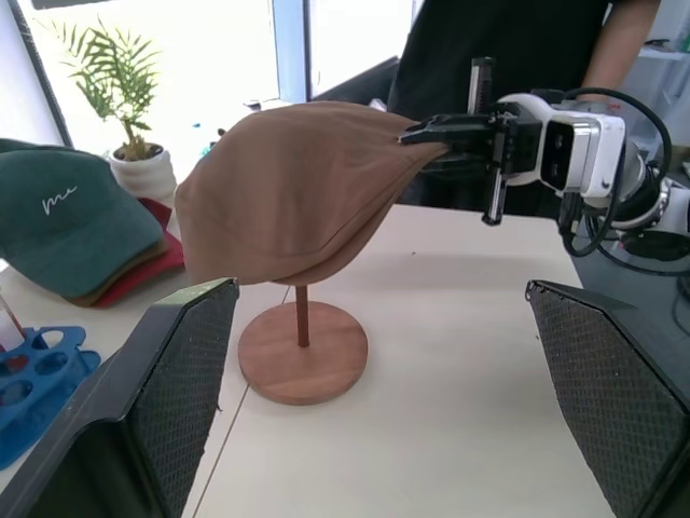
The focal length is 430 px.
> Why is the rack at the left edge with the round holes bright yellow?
The rack with the round holes is actually blue, not yellow.
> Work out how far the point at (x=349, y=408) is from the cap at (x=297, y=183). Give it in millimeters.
about 229 mm
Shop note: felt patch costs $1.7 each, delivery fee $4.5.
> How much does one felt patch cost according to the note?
$1.7
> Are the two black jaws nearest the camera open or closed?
Open
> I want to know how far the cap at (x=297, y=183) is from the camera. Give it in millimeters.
about 306 mm
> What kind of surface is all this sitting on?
A white tabletop
